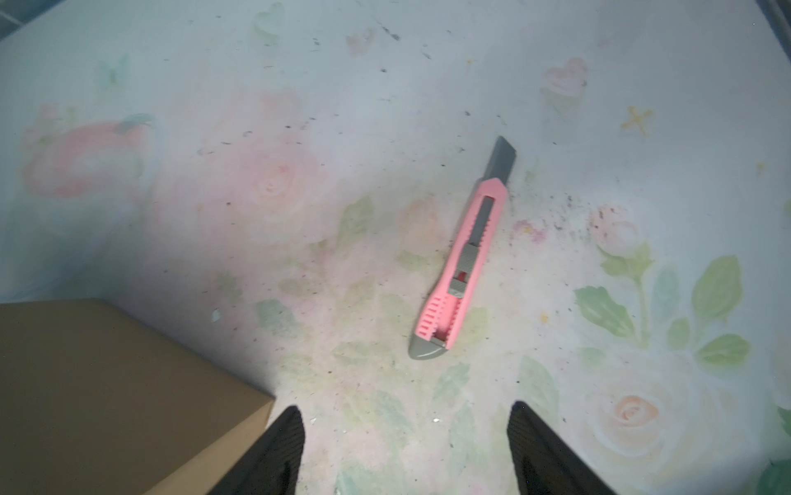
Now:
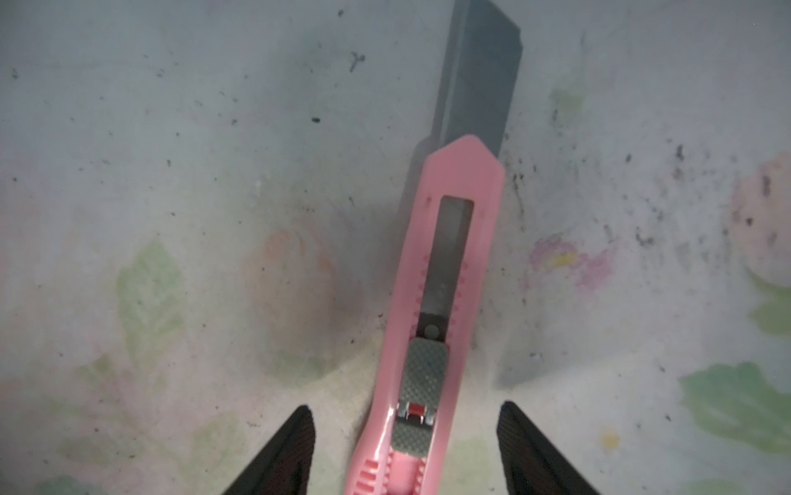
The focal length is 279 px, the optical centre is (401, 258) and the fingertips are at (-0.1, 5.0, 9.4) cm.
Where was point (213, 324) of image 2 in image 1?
[379, 233]
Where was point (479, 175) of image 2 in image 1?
[498, 190]
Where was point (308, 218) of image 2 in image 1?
[431, 197]
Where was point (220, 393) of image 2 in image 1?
[370, 266]
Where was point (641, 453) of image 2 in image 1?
[558, 327]
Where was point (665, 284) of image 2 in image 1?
[566, 246]
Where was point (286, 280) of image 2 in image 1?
[416, 220]
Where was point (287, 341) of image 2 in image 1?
[408, 246]
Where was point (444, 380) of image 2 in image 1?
[475, 264]
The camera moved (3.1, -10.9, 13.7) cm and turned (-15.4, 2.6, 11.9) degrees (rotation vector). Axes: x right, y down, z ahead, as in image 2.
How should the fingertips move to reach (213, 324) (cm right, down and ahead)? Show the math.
Same point in image 1: (379, 233)
Lens distortion: small
Without the rotation = (379, 233) rotated by (15.4, -2.6, -11.9) degrees = (351, 161)
Parallax in y = 161 - 324 = -163 px
Pixels from centre = 161 - 258 = -97 px
Depth = (focal length * move down - pixels from centre * move ahead) / parallax = (279 * (-10.9) - (-97) * 13.7) / (-163) = (-3041.1 - (-1328.9)) / (-163) = -1712.2 / (-163) = 10.5 cm
Right of the camera ≈ -7.1 cm
Down from the camera ≈ 2.3 cm
Offset = (right, down, depth) - fingertips = (-7.1, 2.3, 10.5) - (-0.1, 5.0, 9.4) = (-7.0, -2.7, 1.1) cm
Between the fingers? no
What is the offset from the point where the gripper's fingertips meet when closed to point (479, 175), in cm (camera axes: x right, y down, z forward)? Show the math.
Same point in image 1: (498, 190)
Lens distortion: small, but non-square pixels can throw off triangulation
Depth by eye ≈ 8.7 cm
Right of the camera ≈ 2.4 cm
Down from the camera ≈ -2.4 cm
Offset = (right, down, depth) - fingertips = (2.4, -2.4, 8.7) - (-0.1, 5.0, 9.4) = (2.5, -7.4, -0.7) cm
Between the fingers? no
